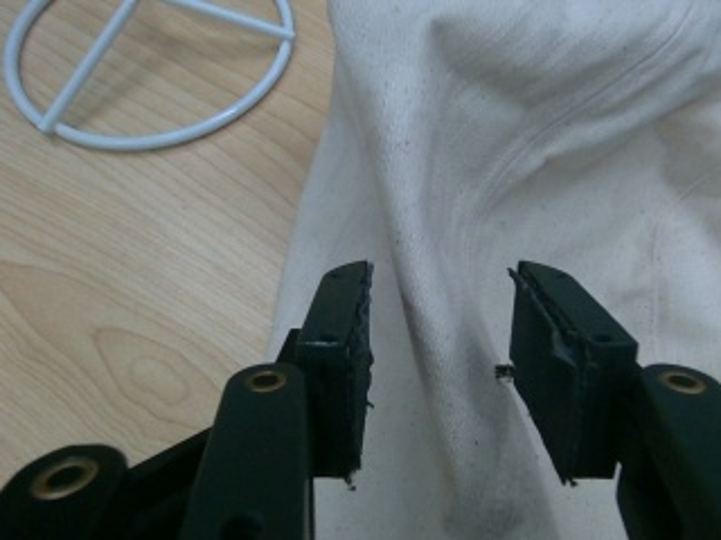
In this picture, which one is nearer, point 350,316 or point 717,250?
point 350,316

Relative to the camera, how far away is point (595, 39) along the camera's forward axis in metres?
0.12

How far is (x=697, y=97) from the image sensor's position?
14.5cm

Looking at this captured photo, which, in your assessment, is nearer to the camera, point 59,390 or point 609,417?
point 609,417

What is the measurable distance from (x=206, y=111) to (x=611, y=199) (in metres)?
0.18

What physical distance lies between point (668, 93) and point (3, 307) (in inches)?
9.48

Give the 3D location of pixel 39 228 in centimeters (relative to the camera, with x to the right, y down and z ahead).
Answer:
(-13.0, -1.7, 20.9)

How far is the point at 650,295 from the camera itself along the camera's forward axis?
16.9cm

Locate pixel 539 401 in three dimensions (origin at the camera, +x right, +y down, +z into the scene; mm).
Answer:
(32, 24, 85)

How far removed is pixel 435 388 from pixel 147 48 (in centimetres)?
23.3

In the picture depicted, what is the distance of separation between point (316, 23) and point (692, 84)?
0.18 meters

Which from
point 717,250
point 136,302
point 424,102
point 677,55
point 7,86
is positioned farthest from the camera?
point 7,86

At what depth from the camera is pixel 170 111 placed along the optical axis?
229 mm

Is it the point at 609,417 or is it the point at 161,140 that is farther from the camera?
the point at 161,140

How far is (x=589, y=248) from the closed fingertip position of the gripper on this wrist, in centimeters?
8.6

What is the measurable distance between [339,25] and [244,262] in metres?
0.11

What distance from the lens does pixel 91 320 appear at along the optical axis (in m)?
0.19

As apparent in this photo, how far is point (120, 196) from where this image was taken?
21.3cm

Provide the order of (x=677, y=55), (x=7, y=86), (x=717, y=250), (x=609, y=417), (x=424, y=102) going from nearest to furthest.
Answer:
(x=609, y=417) < (x=424, y=102) < (x=677, y=55) < (x=717, y=250) < (x=7, y=86)

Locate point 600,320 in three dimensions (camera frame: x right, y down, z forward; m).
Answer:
(0.038, 0.008, 0.075)

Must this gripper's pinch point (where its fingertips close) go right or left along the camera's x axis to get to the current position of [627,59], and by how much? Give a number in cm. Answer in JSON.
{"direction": "right", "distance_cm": 5.2}

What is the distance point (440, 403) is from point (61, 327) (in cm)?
15.9

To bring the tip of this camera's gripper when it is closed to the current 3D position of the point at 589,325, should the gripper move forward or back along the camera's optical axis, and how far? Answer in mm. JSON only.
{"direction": "back", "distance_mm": 37}

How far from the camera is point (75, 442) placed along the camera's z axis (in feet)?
0.57

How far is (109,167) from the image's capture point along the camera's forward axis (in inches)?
8.62

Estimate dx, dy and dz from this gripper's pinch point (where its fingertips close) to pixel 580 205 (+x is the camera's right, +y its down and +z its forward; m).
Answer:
(0.057, -0.028, 0.050)

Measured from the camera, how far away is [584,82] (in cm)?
12.4
